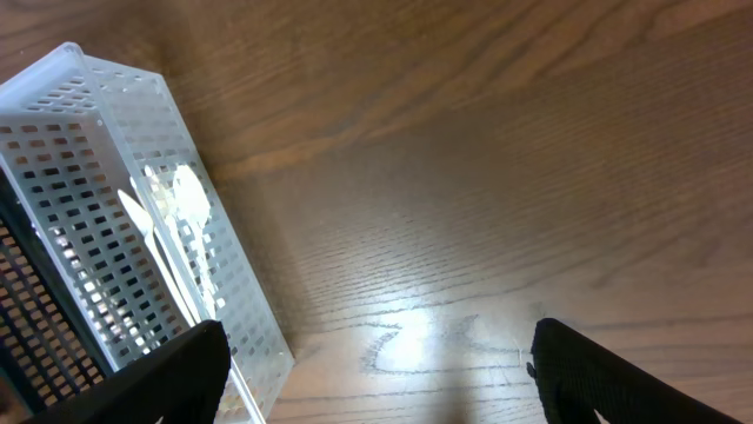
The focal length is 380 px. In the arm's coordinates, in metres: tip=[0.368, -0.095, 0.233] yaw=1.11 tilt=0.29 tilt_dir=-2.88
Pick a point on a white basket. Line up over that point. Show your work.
White basket: pixel (95, 139)
Spot straight below the gripper: (430, 193)
Gap right in the picture ≈ -0.334 m
Gap up in the picture ≈ 0.043 m
Picture right, in the arm's axes = (cos(yaw), sin(yaw)) = (cos(1.11), sin(1.11)) = (0.445, 0.896)
Picture up, in the arm's axes = (-sin(yaw), cos(yaw)) = (-0.896, 0.445)
Move = gap right * picture right + gap up * picture up = -0.334 * (0.445, 0.896) + 0.043 * (-0.896, 0.445) = (-0.187, -0.280) m
Goal = tip + move = (0.368, -0.095) + (-0.187, -0.280) = (0.181, -0.375) m
Distance to move = sqrt((-0.187)^2 + (-0.280)^2) = 0.337 m
Already lined up (within 0.02 m)? 0.337 >= 0.02, so no
